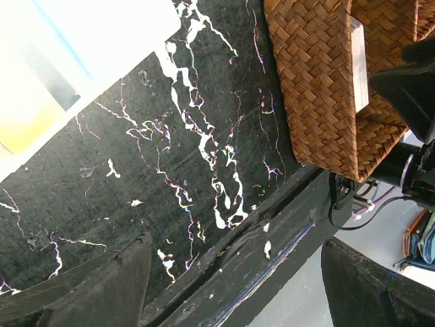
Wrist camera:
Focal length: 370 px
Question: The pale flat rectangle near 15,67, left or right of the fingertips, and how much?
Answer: left 4.4 in

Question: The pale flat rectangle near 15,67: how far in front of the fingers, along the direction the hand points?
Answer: ~3.4 in

